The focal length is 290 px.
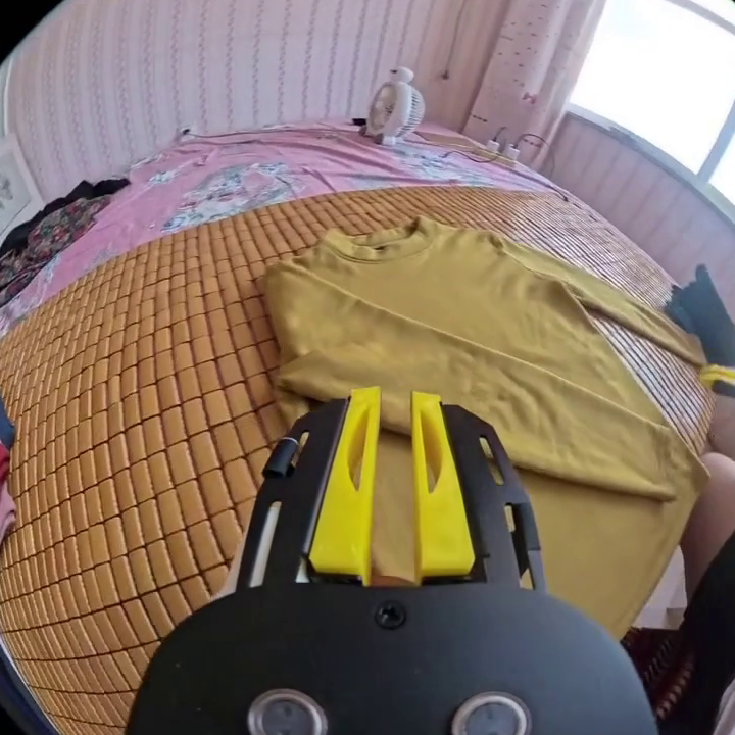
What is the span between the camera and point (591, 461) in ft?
0.865

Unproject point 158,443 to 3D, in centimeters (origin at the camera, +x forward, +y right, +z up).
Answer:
(25.3, -22.2, -7.4)

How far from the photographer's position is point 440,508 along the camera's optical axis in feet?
0.228

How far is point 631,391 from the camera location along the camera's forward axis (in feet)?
1.079

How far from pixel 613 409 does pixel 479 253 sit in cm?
35.2

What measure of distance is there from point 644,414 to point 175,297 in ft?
2.432

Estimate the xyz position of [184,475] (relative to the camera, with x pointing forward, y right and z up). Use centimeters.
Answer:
(23.8, -18.2, -10.0)

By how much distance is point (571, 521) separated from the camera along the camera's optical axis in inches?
8.85

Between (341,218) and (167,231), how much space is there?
14.97 inches

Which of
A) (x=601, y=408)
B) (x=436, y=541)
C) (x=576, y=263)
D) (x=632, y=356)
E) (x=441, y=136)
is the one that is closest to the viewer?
(x=436, y=541)

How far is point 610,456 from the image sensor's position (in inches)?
10.53

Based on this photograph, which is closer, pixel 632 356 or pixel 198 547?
pixel 198 547

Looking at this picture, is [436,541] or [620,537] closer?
[436,541]

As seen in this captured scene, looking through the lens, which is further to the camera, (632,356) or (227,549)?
(632,356)

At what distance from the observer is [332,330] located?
1.139ft

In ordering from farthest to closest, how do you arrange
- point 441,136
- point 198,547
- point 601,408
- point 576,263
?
point 441,136, point 576,263, point 601,408, point 198,547

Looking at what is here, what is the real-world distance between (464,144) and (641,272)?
1066 mm

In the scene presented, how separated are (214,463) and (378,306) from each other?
267mm

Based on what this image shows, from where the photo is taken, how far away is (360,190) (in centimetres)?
63.8

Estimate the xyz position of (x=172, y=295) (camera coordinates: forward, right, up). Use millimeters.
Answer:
(381, -301, 113)

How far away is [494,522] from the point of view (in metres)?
0.063

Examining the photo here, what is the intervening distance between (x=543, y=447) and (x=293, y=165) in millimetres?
940

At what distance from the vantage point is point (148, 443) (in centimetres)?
25.2
